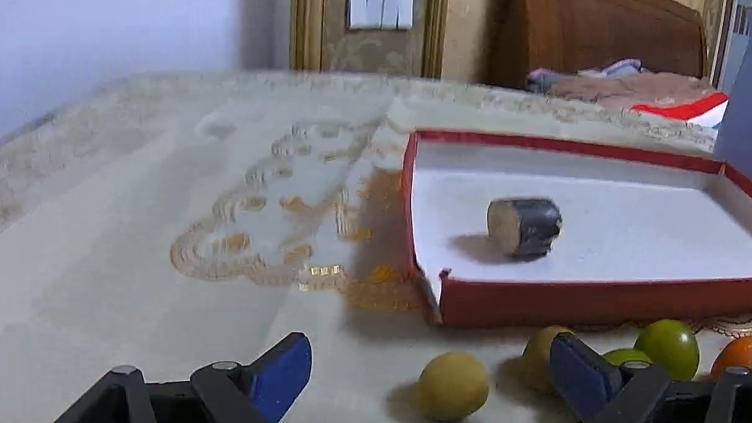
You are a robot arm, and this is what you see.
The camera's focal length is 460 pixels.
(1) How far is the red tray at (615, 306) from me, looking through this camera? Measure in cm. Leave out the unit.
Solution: 21.5
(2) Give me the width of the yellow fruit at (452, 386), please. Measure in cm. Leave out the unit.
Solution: 3.0
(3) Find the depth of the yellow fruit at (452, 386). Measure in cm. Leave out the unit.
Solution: 16.4
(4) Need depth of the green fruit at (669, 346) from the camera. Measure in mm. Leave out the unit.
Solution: 177
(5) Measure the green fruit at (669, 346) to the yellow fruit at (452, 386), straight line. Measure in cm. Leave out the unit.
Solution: 9.7
